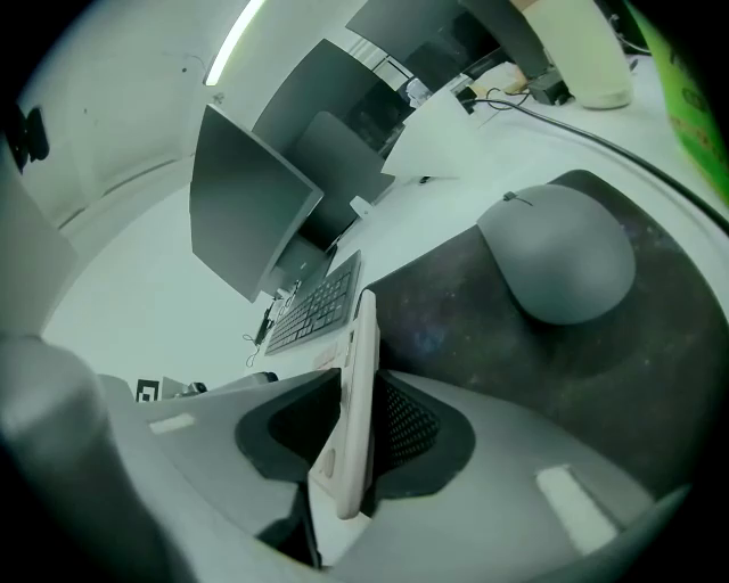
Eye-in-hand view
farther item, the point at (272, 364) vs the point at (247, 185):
The point at (272, 364)
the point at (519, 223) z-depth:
6 cm
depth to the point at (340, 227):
48 cm
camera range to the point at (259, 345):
68 cm
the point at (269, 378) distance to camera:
16 cm
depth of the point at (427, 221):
19 cm
